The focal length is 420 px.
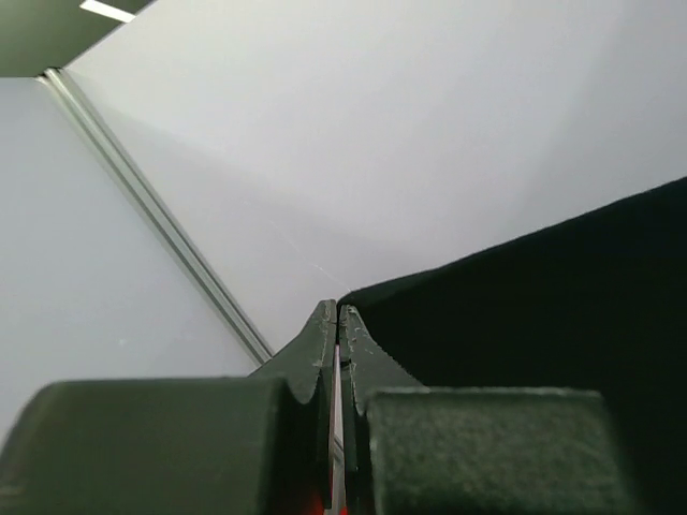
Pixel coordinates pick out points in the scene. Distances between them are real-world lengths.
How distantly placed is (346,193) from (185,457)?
26.25 inches

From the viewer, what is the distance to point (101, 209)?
609mm

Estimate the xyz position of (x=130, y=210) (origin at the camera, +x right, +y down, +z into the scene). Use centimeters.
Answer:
(-34.2, -8.1, 66.3)

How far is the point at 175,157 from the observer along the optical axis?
26.65 inches

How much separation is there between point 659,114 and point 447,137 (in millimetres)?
319

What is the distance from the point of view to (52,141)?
1.951 feet

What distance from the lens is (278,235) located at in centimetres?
71.5

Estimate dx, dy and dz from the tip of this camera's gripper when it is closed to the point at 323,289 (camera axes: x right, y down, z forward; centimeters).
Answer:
(-3.6, 3.0, 59.7)

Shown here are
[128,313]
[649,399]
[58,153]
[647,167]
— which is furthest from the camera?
[647,167]

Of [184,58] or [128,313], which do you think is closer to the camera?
[128,313]

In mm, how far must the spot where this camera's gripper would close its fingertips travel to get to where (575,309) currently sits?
202

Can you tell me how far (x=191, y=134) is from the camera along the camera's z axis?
66.3cm

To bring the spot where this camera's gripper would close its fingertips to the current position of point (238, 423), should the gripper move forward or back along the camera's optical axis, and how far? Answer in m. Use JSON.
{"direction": "back", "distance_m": 0.116}

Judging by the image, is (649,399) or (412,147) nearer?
(649,399)

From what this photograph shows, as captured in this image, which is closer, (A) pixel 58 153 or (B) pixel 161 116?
(A) pixel 58 153

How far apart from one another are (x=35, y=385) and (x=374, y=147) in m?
0.528

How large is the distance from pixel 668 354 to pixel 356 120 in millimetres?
509

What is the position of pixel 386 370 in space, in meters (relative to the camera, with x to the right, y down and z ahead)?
(0.009, 0.023, 0.089)

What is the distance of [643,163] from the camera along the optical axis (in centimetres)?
65.3

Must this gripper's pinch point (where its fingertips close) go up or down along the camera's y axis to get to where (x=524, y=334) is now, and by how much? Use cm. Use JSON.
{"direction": "down", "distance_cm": 2.9}

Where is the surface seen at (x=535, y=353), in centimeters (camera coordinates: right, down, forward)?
(12.7, 6.2, 27.8)

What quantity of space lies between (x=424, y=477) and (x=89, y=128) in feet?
2.587

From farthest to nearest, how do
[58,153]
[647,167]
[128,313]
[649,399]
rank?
[647,167] > [58,153] > [128,313] > [649,399]

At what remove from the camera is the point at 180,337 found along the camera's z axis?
2.010ft

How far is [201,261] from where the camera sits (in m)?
0.723

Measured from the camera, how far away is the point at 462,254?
71.6cm

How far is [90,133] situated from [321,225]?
1.305ft
